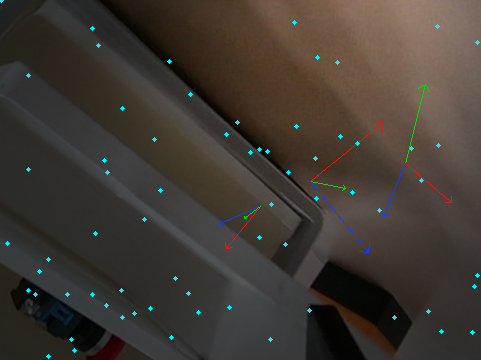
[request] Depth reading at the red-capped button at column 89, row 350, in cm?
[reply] 37 centimetres
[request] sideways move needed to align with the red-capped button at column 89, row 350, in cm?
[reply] left by 5 centimetres
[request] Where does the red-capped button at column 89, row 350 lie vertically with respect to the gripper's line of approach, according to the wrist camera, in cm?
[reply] down by 11 centimetres
